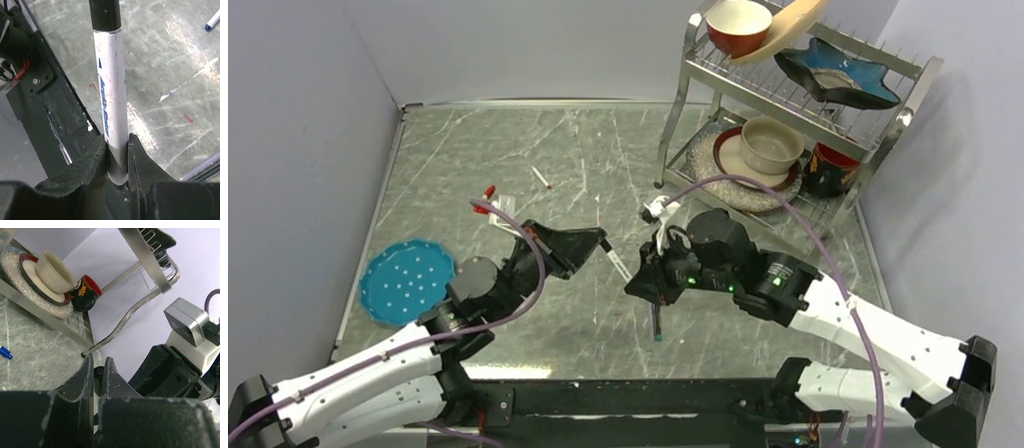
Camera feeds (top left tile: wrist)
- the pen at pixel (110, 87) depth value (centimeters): 11
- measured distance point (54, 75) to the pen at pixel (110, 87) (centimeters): 35
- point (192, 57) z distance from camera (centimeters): 35
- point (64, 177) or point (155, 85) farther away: point (155, 85)
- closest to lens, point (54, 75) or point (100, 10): point (100, 10)
